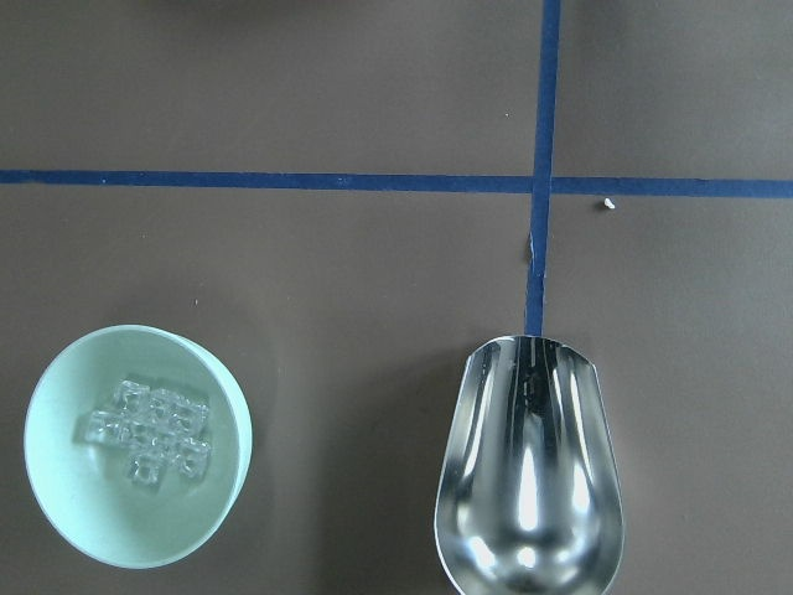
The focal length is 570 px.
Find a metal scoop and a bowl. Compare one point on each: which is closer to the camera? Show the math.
Metal scoop: pixel (530, 482), depth: about 30.9 cm
Bowl: pixel (74, 496), depth: about 35.0 cm
Depths: 30.9 < 35.0
Answer: metal scoop
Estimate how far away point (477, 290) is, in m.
0.344
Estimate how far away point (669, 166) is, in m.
0.326
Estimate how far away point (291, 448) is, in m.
0.362
